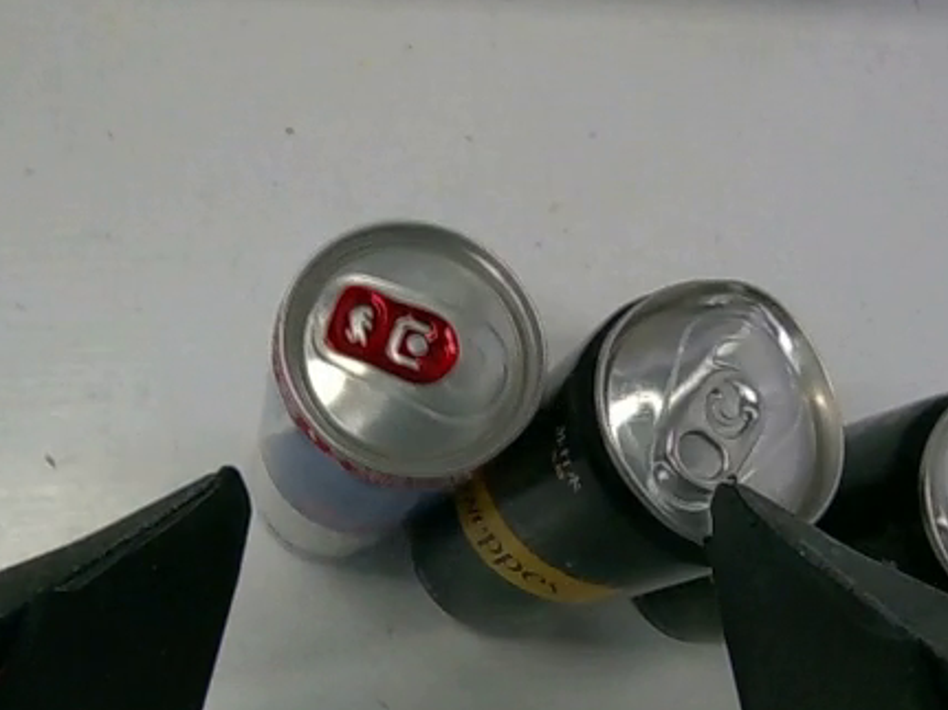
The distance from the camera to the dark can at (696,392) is 6.4 inches.
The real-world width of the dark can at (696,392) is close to 1.9 inches.
